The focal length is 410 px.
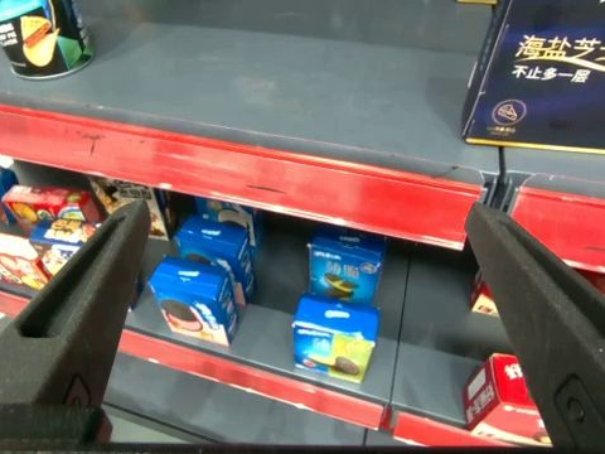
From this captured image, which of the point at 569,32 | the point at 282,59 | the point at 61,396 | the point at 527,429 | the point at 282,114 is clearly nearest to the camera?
the point at 61,396

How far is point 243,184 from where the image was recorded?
264 millimetres

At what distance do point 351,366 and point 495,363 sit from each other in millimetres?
167

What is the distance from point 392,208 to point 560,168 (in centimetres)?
9.0

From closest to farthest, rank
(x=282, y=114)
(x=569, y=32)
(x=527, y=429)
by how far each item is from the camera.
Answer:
(x=569, y=32), (x=282, y=114), (x=527, y=429)

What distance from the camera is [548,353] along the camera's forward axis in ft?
0.285

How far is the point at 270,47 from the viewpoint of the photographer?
0.344m

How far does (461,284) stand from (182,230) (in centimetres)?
43.9

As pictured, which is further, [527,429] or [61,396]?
[527,429]

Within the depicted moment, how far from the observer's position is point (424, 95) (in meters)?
0.285

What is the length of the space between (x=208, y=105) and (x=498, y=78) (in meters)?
0.181

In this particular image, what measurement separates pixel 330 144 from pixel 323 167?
0.016 metres

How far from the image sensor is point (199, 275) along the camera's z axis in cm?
52.4

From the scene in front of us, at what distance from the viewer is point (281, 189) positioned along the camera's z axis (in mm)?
257

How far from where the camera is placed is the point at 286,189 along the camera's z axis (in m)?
0.256

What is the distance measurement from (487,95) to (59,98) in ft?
0.960

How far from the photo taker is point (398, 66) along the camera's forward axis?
12.35 inches

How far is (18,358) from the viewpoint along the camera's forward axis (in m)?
0.068

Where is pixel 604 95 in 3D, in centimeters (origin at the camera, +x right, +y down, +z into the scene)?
(15.0, -6.6, 21.1)

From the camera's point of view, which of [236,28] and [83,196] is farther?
[83,196]

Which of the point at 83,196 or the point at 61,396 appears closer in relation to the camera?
the point at 61,396

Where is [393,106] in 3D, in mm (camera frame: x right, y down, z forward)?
(60, -80, 276)

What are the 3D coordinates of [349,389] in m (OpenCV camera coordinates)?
(0.063, 0.218, 0.556)
